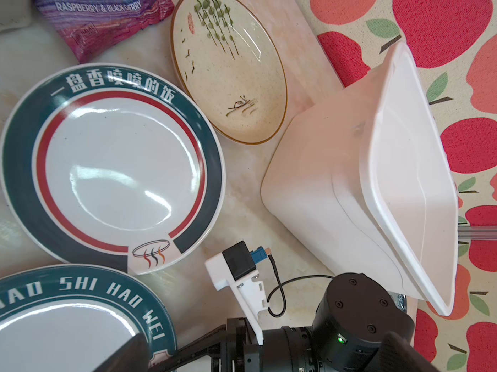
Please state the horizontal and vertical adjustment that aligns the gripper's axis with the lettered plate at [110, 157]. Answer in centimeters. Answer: The gripper should go 14.7 cm to the left and 2.7 cm up.
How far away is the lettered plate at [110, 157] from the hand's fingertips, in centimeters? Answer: Estimated at 21.9 cm.
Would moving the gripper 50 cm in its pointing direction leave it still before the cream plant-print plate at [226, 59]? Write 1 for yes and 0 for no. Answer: 0
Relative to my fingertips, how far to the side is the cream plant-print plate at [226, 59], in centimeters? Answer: From here, 5.3 cm to the left.
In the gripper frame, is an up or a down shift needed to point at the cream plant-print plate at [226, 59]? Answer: Go up.
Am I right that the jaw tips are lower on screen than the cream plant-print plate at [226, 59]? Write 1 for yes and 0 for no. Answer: 1.
